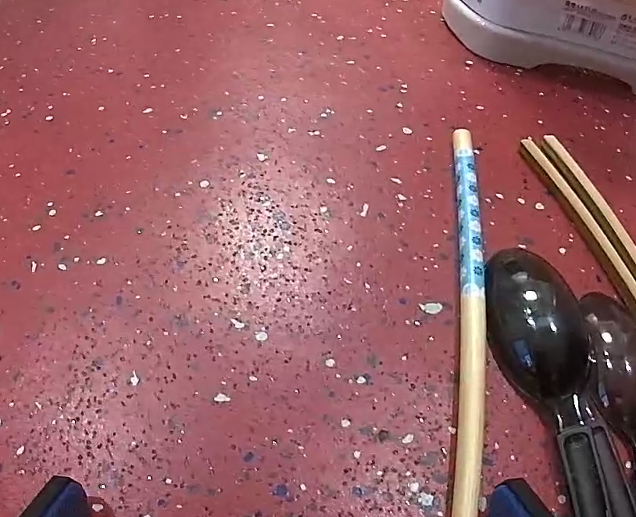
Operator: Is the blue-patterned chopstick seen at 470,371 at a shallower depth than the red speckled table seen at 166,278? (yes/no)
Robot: Yes.
